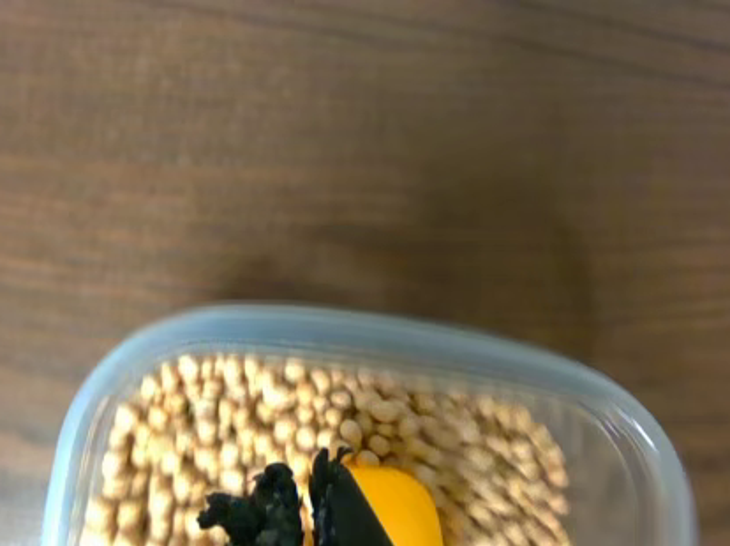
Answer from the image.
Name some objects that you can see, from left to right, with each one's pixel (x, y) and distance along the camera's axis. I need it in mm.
beige chickpea: [230, 453], 154 mm
beige chickpea: [284, 428], 158 mm
beige chickpea: [305, 437], 159 mm
beige chickpea: [350, 430], 162 mm
beige chickpea: [383, 411], 163 mm

